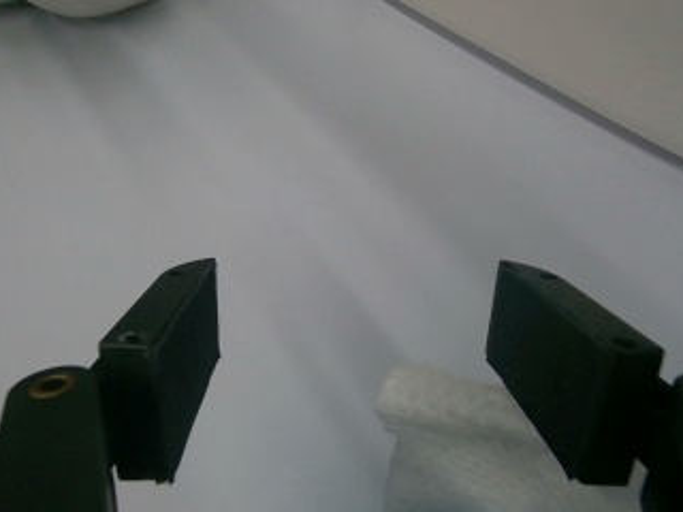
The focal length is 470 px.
depth of the surface at (x=462, y=218) = 21.1 centimetres
straight-line distance the surface at (x=107, y=382) to the surface at (x=468, y=150) = 19.7 centimetres
the surface at (x=107, y=382) z distance from camera = 6.6 centimetres
distance camera to the surface at (x=656, y=231) = 19.4 centimetres
